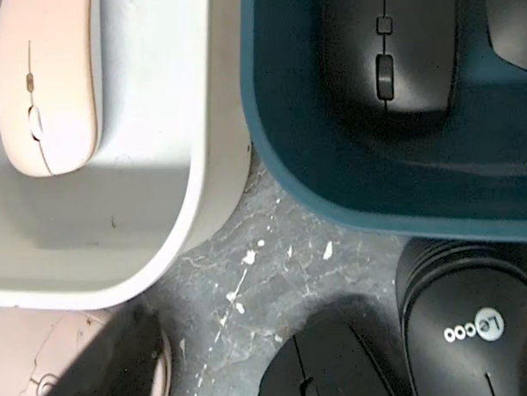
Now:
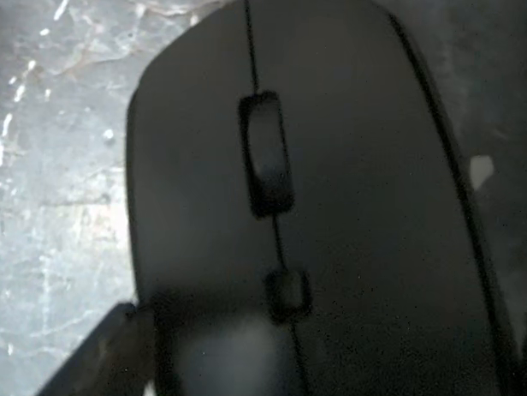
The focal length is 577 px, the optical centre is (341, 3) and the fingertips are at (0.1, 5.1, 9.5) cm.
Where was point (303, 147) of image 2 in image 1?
out of view
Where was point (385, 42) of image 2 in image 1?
[354, 344]
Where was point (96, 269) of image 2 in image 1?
out of view
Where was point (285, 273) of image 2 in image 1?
out of view
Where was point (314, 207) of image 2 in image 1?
out of view
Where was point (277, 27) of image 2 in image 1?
[309, 343]
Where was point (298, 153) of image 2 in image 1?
out of view
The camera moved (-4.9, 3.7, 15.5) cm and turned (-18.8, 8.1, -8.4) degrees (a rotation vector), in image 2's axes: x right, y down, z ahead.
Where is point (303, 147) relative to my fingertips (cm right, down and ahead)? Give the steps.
Match in image 1: out of view, so can't triangulate
Estimated depth ≈ 8.9 cm
Right of the camera = (x - centre x) * depth / focal length = (303 - 341) * 8.9 / 577 = -0.6 cm
Down from the camera = (y - centre y) * depth / focal length = (147 - 3) * 8.9 / 577 = 2.2 cm
Offset = (right, down, depth) - fingertips = (-0.6, 2.2, 8.9) - (0.1, 5.1, 9.5) = (-0.7, -2.9, -0.6) cm
Between the fingers? no
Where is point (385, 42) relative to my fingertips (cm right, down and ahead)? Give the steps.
Match in image 1: (354, 344)
Lens distortion: small
Without the rotation = (354, 344) rotated by (18.8, -8.1, 8.4) degrees = (243, 119)
Disparity in x = 243 - 385 = -142 px
Pixels from centre = 243 - 341 = -98 px
Depth = (focal length * move right - pixels from centre * move ahead) / disparity = (577 * (-4.9) - (-98) * 15.5) / (-142) = (-2827.3 - (-1519)) / (-142) = -1308.3 / (-142) = 9.2 cm
Right of the camera = (x - centre x) * depth / focal length = (385 - 341) * 9.2 / 577 = 0.7 cm
Down from the camera = (y - centre y) * depth / focal length = (42 - 3) * 9.2 / 577 = 0.6 cm
Offset = (right, down, depth) - fingertips = (0.7, 0.6, 9.2) - (0.1, 5.1, 9.5) = (0.6, -4.5, -0.3) cm
Between the fingers? no
